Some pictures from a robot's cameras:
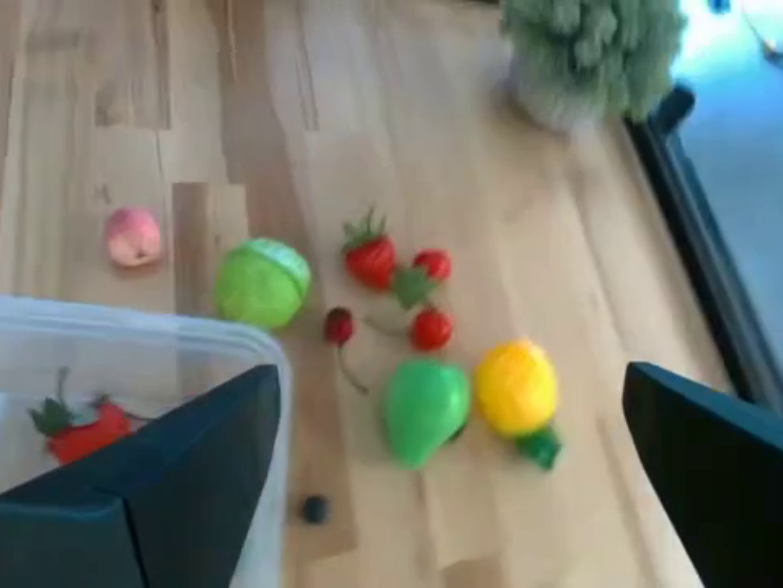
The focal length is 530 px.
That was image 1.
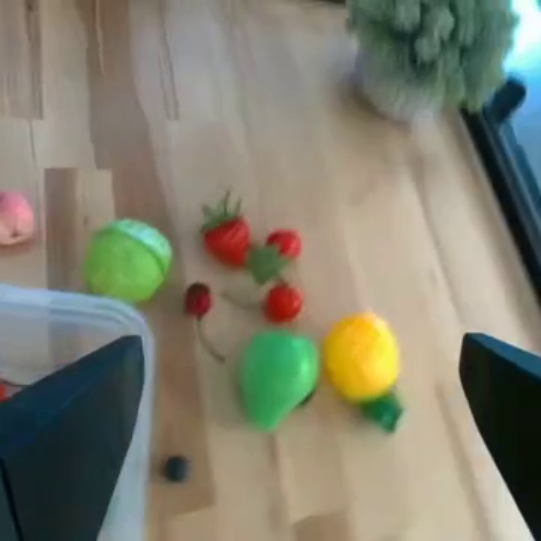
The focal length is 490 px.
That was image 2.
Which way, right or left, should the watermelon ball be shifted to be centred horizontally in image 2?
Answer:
Right
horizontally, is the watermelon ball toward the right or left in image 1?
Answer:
Left
